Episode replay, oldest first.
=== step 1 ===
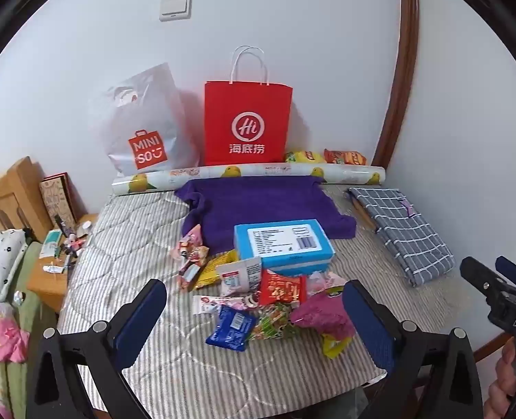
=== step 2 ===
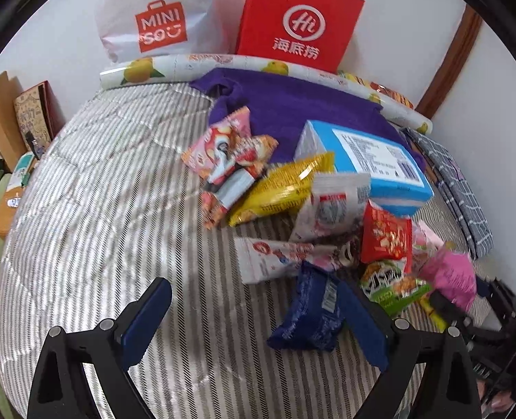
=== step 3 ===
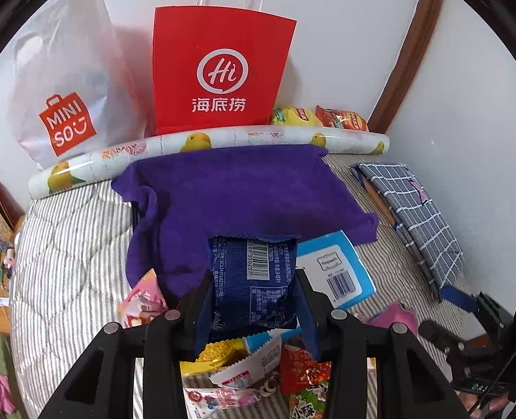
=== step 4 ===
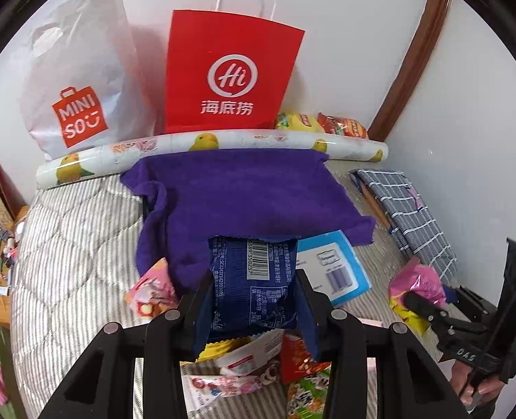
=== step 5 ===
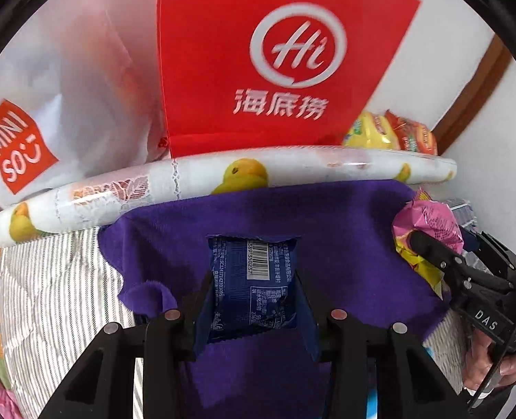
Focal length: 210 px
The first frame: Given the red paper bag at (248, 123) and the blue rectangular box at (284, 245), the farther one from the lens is the red paper bag.
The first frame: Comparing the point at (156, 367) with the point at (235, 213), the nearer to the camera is the point at (156, 367).
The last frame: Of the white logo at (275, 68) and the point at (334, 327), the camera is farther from the white logo at (275, 68).
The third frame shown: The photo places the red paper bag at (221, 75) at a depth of 0.293 meters.
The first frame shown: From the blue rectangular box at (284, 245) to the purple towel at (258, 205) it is 0.189 meters.
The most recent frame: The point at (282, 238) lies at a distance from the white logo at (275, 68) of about 0.143 meters.
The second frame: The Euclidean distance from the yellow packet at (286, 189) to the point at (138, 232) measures 0.121 meters.
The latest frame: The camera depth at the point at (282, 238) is 0.116 meters.
